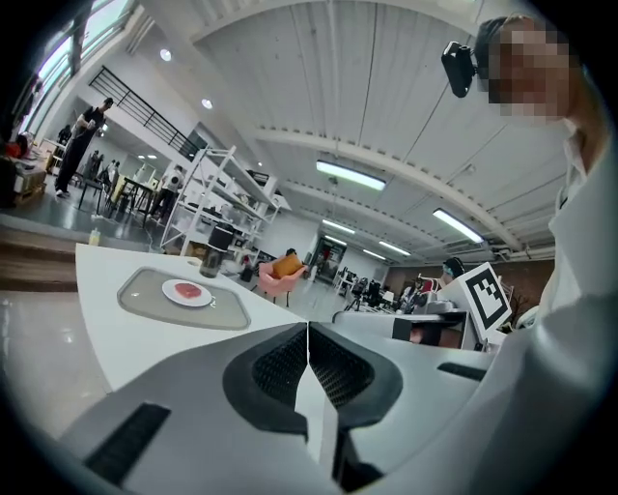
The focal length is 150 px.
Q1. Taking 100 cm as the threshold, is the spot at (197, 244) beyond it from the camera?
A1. Yes

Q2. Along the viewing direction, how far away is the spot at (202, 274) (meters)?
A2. About 0.555 m from the camera.

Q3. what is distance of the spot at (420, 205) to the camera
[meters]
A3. Roughly 2.525 m from the viewpoint.

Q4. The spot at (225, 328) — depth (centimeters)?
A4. Around 32.4 cm.

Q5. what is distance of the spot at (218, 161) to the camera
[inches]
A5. Looks like 75.3 in.

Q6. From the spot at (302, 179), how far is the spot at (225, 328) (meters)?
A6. Straight line: 4.009 m.

